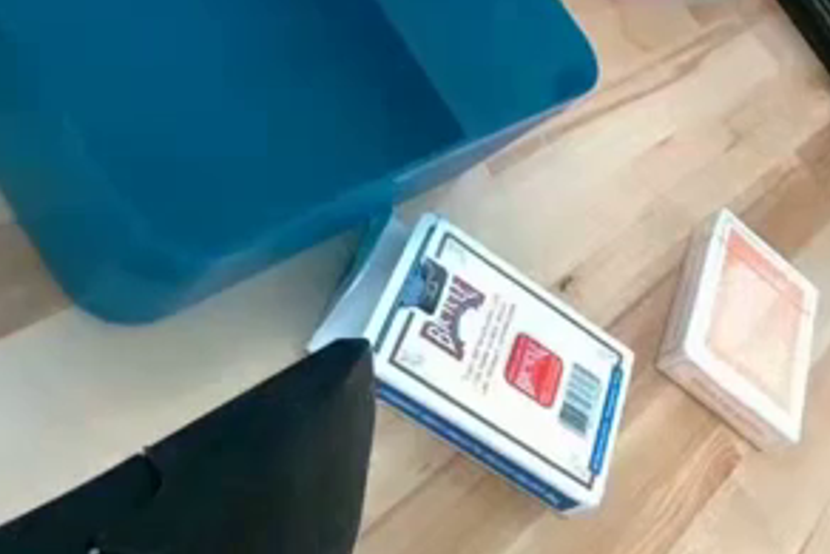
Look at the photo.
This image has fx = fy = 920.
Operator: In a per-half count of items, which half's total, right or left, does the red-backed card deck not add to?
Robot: left
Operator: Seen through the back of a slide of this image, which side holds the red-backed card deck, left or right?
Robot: left
